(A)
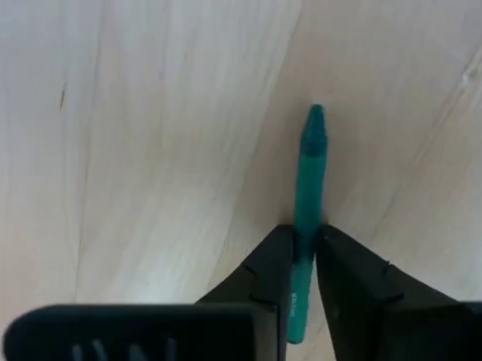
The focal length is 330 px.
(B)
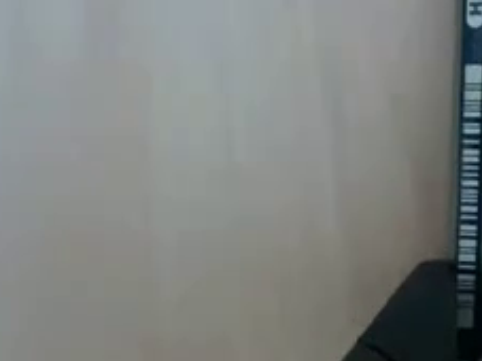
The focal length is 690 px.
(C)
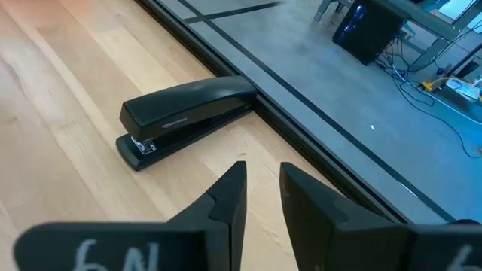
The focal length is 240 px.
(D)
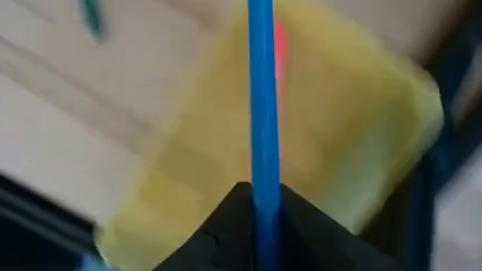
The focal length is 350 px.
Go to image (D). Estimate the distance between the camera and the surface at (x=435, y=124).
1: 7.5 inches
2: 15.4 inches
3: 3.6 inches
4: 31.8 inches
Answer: 1
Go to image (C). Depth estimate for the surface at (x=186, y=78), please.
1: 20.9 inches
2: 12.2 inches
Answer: 2
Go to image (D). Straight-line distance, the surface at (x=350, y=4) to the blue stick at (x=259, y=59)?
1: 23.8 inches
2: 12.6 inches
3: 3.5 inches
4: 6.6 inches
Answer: 4
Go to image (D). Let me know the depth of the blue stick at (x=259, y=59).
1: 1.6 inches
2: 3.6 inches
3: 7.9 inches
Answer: 2
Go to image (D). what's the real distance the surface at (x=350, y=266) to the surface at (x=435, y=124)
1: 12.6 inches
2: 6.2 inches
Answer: 2
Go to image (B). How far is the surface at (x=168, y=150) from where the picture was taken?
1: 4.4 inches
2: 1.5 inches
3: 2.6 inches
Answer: 1
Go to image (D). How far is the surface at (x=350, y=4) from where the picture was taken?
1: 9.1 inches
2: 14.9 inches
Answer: 1
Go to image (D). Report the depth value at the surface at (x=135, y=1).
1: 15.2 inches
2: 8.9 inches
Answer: 2
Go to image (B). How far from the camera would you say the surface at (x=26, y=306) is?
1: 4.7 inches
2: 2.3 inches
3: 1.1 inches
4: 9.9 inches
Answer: 1
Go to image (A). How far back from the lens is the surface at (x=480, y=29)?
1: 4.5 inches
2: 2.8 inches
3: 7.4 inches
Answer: 2
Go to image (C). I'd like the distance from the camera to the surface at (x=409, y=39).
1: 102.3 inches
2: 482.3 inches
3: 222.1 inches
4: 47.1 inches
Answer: 1
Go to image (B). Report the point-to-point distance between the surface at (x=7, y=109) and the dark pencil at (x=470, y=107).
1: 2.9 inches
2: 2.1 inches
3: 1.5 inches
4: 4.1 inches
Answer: 1
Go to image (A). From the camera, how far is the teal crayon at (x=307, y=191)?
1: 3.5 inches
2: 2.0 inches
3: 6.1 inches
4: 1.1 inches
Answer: 1
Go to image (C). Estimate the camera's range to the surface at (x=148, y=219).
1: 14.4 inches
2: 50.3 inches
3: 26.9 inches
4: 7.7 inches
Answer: 4
